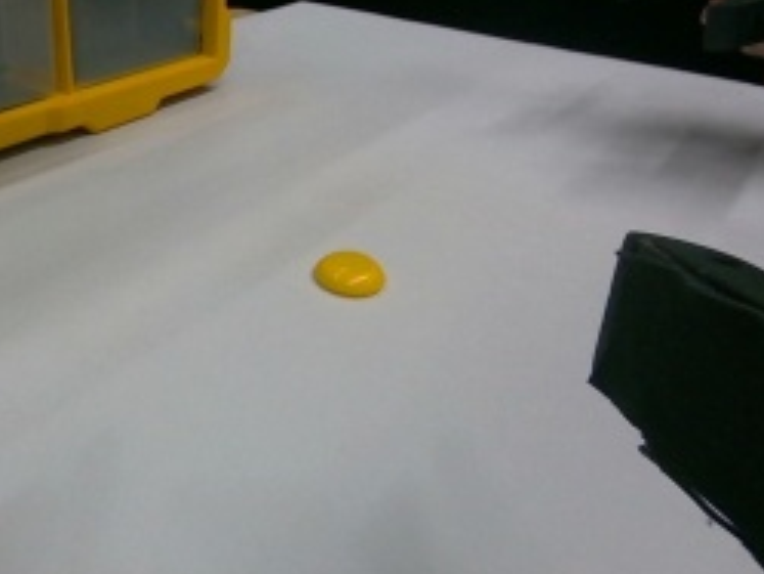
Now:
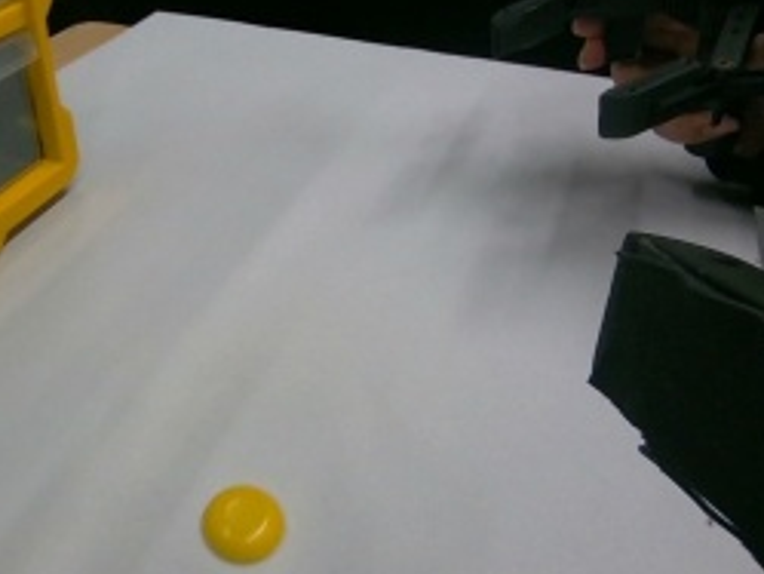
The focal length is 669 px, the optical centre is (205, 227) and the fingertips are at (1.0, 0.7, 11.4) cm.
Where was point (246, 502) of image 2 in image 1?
[353, 260]
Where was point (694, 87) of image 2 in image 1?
out of view
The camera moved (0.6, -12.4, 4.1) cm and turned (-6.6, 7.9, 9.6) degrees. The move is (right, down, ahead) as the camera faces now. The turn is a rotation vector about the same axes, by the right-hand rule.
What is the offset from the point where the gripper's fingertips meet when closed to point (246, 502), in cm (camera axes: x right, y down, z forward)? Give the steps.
In image 1: (353, 260)
Lens distortion: small
Without the rotation = (353, 260) rotated by (6.6, -7.9, -9.6) degrees = (256, 166)
Parallax in y = 166 - 502 = -336 px
Pixels from centre = 166 - 227 = -61 px
Depth = (focal length × move down - pixels from centre × move ahead) / parallax = (669 × (-12.4) - (-61) × 4.1) / (-336) = (-8295.6 - (-250.1)) / (-336) = -8045.5 / (-336) = 23.9 cm
Right of the camera = (x - centre x) × depth / focal length = (246 - 205) × 23.9 / 669 = 1.5 cm
Down from the camera = (y - centre y) × depth / focal length = (502 - 227) × 23.9 / 669 = 9.8 cm
Offset = (right, down, depth) - fingertips = (1.5, 9.8, 23.9) - (1.0, 0.7, 11.4) = (0.5, 9.1, 12.5) cm
If I closed now, would that point be between the fingertips? no
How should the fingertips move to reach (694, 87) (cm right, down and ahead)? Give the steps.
In image 1: out of view, so can't triangulate
Estimated depth ≈ 27.6 cm
Right of the camera ≈ 20.4 cm
Down from the camera ≈ -5.9 cm
Offset = (right, down, depth) - fingertips = (20.4, -5.9, 27.6) - (1.0, 0.7, 11.4) = (19.4, -6.6, 16.2) cm
If I closed now, would that point be between the fingertips? no
